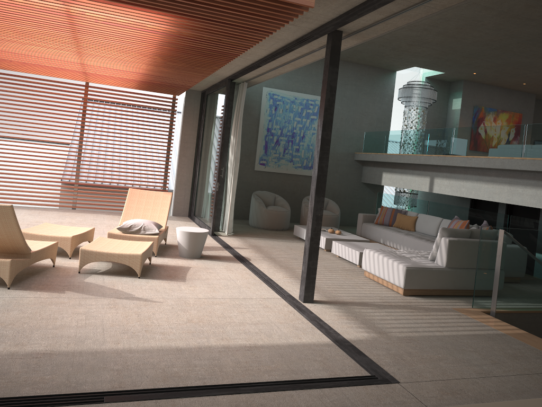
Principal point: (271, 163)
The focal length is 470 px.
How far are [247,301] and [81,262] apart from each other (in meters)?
1.95

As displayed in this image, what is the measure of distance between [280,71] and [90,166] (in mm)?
8325

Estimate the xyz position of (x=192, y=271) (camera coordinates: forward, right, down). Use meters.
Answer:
(5.95, -1.00, 1.36)

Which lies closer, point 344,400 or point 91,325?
point 344,400

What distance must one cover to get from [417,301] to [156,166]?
35.2 ft

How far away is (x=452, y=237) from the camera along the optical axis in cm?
608

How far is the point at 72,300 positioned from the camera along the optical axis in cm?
436

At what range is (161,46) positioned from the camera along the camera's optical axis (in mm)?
5926

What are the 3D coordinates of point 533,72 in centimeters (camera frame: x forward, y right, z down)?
(1131, 634, -221)

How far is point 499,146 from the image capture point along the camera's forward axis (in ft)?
26.7

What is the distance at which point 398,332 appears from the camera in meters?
4.40

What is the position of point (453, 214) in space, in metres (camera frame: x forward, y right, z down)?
(9.87, 3.86, 1.06)

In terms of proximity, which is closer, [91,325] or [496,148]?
[91,325]

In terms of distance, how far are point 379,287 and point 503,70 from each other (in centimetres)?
786

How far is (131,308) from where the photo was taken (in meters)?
4.33

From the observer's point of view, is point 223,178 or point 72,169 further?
point 72,169

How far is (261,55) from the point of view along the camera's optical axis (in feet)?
21.8

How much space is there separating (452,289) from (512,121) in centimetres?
928

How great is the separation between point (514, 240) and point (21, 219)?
7.83m

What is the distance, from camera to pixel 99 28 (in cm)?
536

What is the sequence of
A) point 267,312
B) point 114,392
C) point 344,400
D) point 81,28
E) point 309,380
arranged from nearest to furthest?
point 114,392, point 344,400, point 309,380, point 267,312, point 81,28

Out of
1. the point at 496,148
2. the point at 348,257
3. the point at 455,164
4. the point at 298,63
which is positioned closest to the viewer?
the point at 298,63

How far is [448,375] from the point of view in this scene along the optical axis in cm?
354
